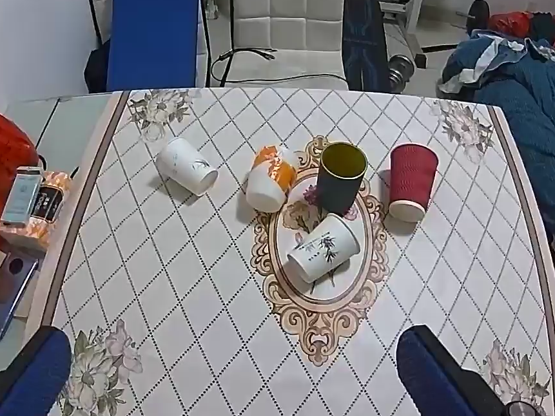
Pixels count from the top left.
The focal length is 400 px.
Q: Please say whether the plain white cup at column 178, row 162 appears left or right of the dark cup at column 343, row 162 in the photo.
A: left
Q: If the robot picked up the plain white cup at column 178, row 162, would it need to carry it left or right to reach the orange-patterned cup at column 274, row 168?
A: right
Q: The plain white cup at column 178, row 162: which way does the red cup at column 414, row 162 have to move to get there, right or left?
A: left
Q: Fingers open to 33 millimetres. Is the orange-patterned cup at column 274, row 168 too wide for them?
A: Yes
